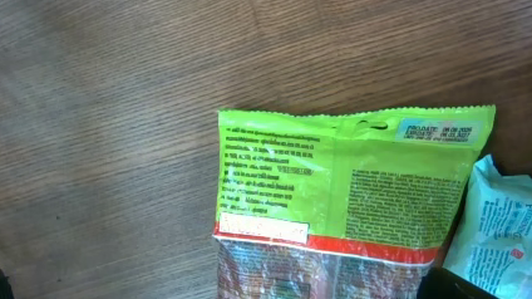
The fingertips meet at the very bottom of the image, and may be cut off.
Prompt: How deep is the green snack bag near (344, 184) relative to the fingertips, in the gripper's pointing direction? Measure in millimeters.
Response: 118

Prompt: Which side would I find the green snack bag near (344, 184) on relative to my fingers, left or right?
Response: right

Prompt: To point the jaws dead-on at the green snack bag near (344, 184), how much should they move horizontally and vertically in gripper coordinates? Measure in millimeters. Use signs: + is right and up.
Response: [68, -43]

